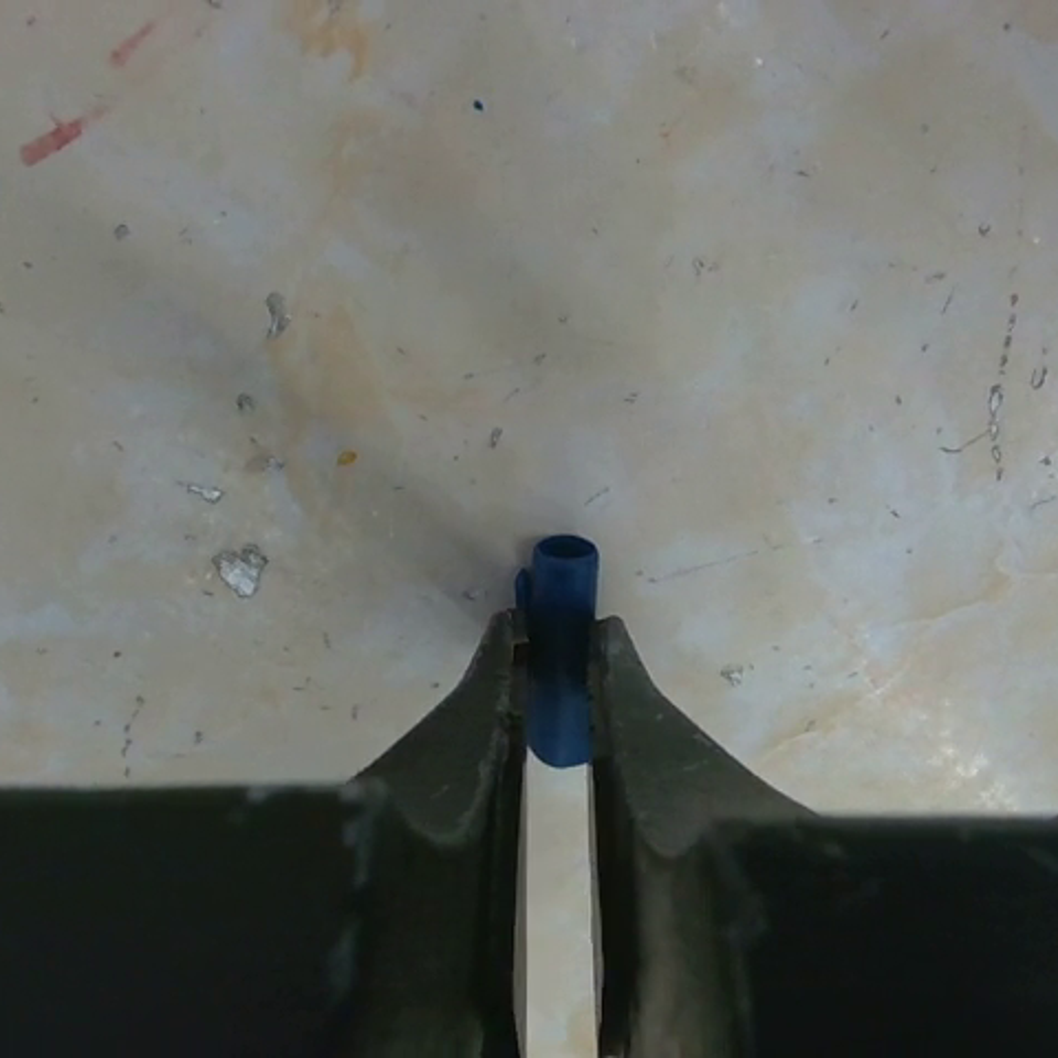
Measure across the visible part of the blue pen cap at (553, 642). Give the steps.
True span ≈ 4.1 cm
Edge pixels: (548, 763), (559, 536)
Apparent span = √((559 - 548)² + (763 - 536)²) = 227 px
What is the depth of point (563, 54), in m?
0.12
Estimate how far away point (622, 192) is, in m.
0.12
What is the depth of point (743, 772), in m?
0.09
